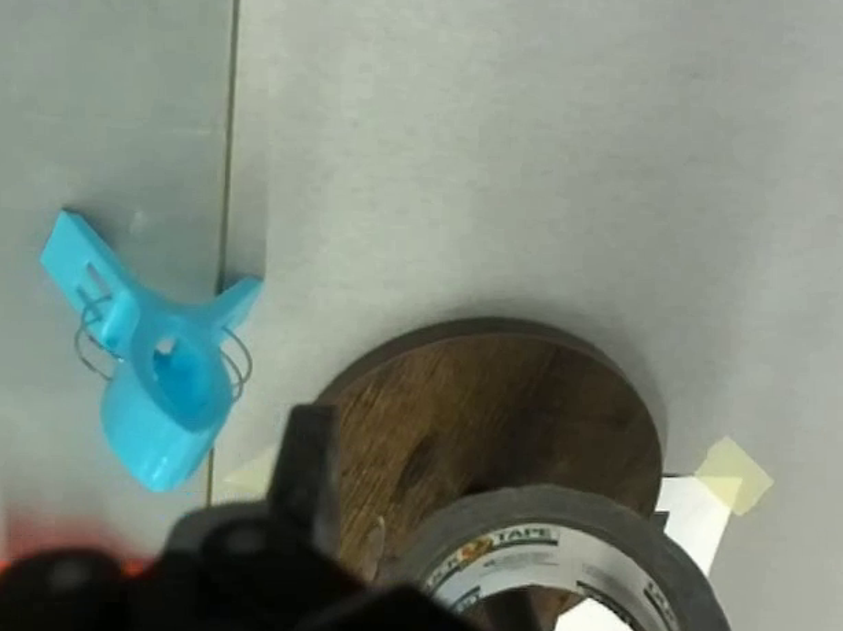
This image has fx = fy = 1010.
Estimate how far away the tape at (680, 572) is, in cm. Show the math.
Actual span ≈ 8.4 cm
Edges: (421, 527), (717, 599)
Span in the image = √((717 − 421)² + (599 − 527)²) = 305 px
Distance = focal length × actual span ÷ span in the image = 1010 × 8.4 ÷ 305 = 27.8 cm
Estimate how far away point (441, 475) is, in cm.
43.5
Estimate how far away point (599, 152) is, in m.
0.384
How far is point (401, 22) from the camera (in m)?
0.347
